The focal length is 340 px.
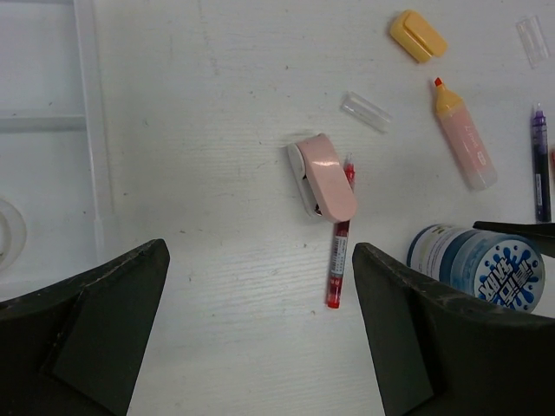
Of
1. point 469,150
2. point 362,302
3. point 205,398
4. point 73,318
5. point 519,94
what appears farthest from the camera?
point 519,94

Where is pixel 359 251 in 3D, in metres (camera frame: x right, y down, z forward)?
(0.037, 0.017, 0.142)

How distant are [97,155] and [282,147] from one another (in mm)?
130

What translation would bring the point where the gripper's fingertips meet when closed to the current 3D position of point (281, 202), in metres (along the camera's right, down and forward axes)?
(0.013, -0.024, 0.114)

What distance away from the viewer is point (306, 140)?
0.24 m

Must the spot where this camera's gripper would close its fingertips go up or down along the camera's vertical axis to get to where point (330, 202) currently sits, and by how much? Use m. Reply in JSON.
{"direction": "up", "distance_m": 0.023}

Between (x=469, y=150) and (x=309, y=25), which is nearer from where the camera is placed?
(x=309, y=25)

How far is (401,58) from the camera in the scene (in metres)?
0.28

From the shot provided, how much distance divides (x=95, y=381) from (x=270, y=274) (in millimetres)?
179

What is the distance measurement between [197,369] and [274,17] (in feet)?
0.89

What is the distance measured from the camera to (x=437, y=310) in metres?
0.08

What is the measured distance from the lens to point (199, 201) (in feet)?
0.82

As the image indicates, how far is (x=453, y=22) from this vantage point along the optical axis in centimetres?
28.8

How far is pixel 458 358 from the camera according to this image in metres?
0.07

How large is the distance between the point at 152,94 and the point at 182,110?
23 millimetres

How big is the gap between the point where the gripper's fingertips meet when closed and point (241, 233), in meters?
0.11

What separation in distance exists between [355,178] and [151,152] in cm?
15.6

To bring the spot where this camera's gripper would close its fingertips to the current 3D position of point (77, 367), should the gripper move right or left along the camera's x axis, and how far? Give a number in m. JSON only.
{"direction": "left", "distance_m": 0.043}

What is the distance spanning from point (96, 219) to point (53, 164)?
0.148 ft

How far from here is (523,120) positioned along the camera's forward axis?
1.019 feet

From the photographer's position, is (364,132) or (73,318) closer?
(73,318)

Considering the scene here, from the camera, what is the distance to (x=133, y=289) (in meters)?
0.12

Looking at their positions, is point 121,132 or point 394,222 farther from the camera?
point 394,222

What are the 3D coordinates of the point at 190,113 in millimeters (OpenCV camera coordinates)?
(-58, -71, 244)

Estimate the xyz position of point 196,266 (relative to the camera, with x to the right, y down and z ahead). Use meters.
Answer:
(-0.055, 0.041, 0.252)

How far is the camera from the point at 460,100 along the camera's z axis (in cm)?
28.1

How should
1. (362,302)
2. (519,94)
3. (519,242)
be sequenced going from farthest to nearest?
(519,94), (519,242), (362,302)
